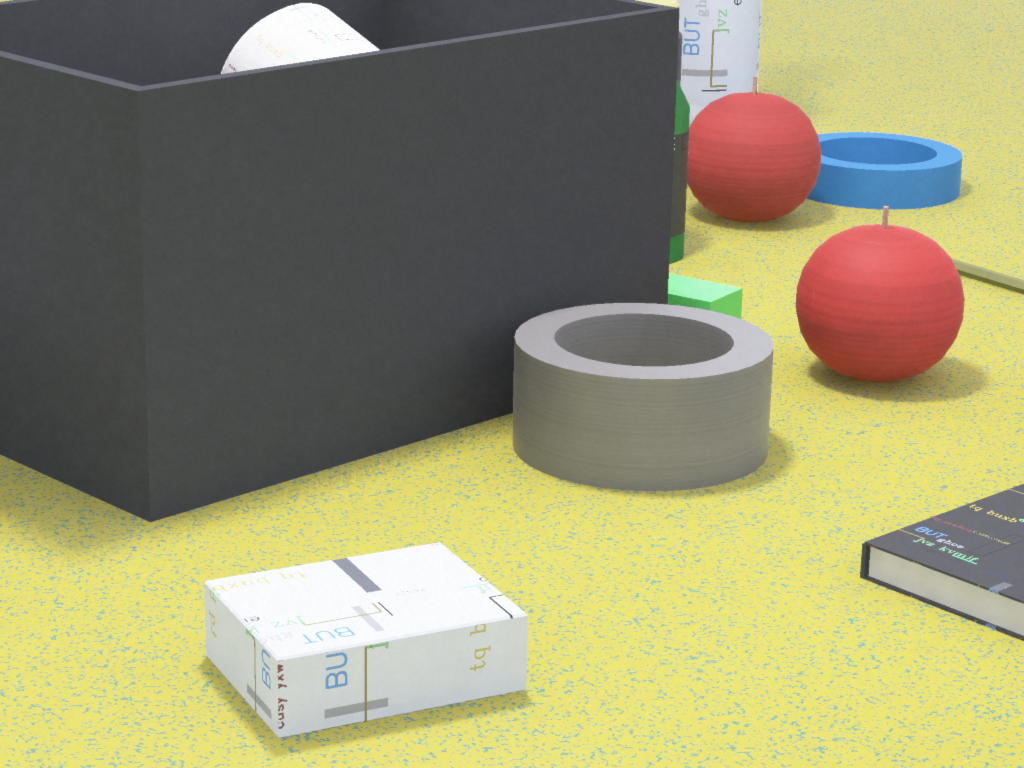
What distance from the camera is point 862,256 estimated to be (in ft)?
3.59

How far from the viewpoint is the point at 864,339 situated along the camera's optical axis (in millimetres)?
1093

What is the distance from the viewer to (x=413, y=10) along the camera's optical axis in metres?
1.21

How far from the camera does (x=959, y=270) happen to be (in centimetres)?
130.5

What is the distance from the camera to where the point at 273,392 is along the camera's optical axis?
0.97 m

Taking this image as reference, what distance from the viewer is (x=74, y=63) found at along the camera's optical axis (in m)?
1.10

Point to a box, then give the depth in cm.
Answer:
[364, 638], 77.4 cm

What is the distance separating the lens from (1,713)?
2.562 ft

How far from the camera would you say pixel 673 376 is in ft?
3.20

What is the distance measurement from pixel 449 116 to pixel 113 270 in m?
0.16

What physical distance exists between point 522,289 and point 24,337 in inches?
8.62

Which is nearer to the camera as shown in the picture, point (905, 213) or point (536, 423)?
point (536, 423)

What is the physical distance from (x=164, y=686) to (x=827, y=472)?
12.96 inches

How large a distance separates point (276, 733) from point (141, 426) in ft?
0.66

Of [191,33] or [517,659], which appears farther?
[191,33]

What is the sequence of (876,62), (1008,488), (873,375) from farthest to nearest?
(876,62) > (873,375) > (1008,488)

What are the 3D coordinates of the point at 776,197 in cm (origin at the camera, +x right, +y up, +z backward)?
(15.1, 10.6, -137.8)

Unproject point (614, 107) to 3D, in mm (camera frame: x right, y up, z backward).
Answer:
(46, 123, -1076)
